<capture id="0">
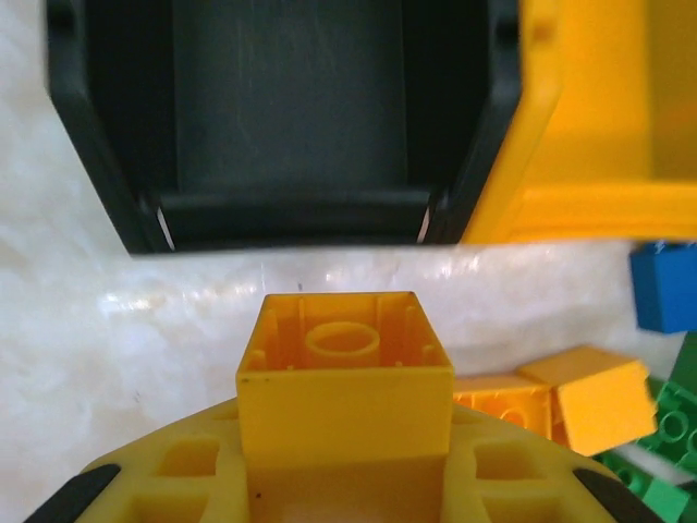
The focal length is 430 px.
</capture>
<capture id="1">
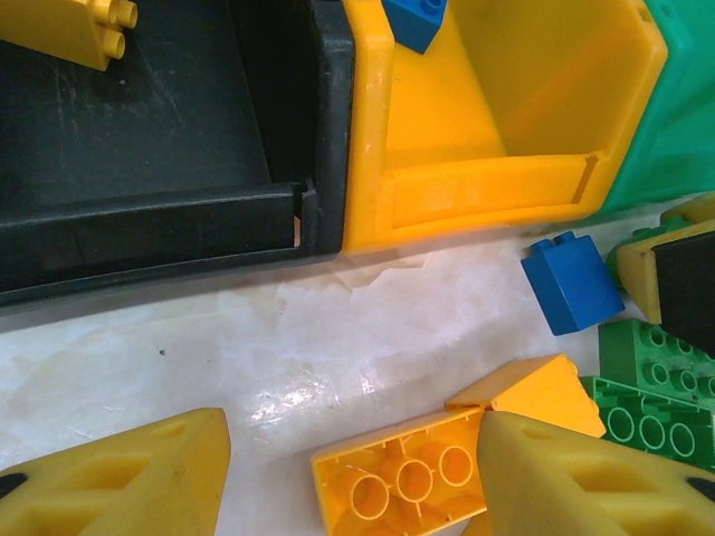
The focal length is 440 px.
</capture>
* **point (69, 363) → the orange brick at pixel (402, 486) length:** 11.4 centimetres
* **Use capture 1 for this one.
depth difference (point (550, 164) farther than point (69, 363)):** 2.9 centimetres
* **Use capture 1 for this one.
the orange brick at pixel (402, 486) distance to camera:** 14.3 centimetres
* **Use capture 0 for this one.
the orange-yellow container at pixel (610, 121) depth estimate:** 20.2 centimetres
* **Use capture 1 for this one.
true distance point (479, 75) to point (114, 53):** 17.0 centimetres
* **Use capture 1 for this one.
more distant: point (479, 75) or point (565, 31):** Point (479, 75)
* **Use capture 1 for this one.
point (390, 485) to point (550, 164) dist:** 13.0 centimetres
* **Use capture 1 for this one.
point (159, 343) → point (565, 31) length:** 20.1 centimetres
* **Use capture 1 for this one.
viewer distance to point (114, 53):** 16.3 centimetres
